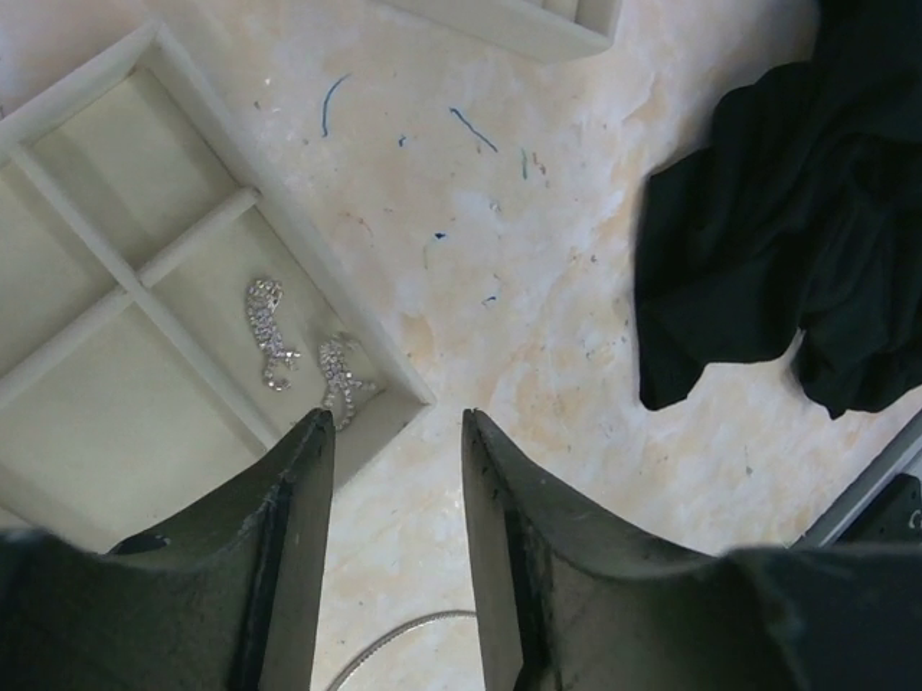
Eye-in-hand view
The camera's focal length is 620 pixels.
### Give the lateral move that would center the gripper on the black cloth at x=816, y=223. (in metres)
Right 0.170m

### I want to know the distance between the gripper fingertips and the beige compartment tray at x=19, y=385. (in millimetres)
99mm

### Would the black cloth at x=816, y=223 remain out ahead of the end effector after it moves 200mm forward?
No

